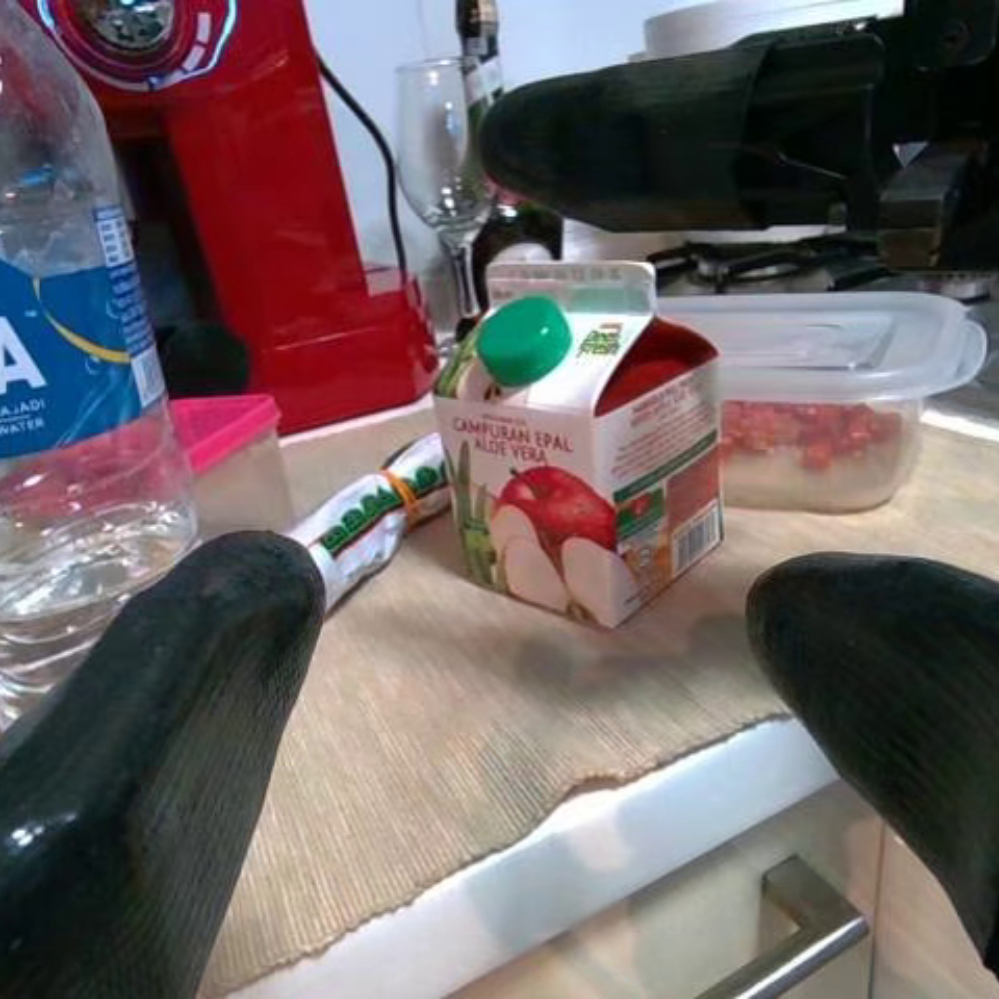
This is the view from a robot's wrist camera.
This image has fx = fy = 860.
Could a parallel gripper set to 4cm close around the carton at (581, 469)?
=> nope
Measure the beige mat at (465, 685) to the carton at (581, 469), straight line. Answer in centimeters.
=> 7.1cm
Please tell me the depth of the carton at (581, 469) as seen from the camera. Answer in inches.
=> 9.7in
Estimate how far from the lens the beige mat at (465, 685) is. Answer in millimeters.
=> 247mm
